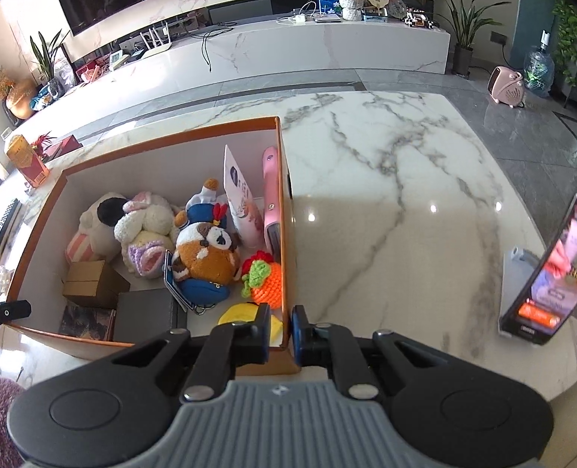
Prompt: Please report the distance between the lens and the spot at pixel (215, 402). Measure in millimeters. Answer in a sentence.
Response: From the viewpoint of this photo, the spot at pixel (215, 402) is 50 millimeters away.

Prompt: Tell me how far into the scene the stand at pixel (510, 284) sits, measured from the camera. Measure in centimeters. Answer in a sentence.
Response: The camera sees the stand at pixel (510, 284) at a depth of 21.6 centimeters.

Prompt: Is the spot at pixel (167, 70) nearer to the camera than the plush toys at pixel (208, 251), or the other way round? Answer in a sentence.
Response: Of the plush toys at pixel (208, 251) and the spot at pixel (167, 70), the shallower in depth is the plush toys at pixel (208, 251).

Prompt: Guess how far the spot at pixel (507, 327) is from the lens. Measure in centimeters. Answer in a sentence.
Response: The estimated depth of the spot at pixel (507, 327) from the camera is 18.1 centimeters.

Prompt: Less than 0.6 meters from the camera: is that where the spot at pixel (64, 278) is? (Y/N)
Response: Y.

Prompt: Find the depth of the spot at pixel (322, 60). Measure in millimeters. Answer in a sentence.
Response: In camera coordinates, the spot at pixel (322, 60) has a depth of 1361 millimeters.

